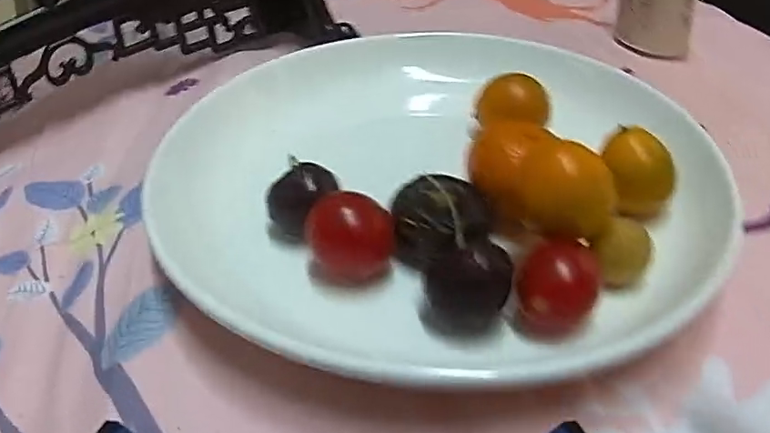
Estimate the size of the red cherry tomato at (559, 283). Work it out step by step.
Real size ≈ 3.1 cm
Edges: (559, 240), (559, 337)
Size in pixels = 337 - 240 = 97 px
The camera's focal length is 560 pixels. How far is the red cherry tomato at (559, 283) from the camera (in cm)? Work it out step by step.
Distance = focal length * real size / size in pixels = 560 * 3.1 / 97 = 17.9 cm
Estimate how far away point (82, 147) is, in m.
0.34
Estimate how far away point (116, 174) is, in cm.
29.8
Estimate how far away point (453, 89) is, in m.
0.31
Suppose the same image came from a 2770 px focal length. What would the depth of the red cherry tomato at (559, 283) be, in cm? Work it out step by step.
Distance = focal length * real size / size in pixels = 2770 * 3.1 / 97 = 88.5 cm
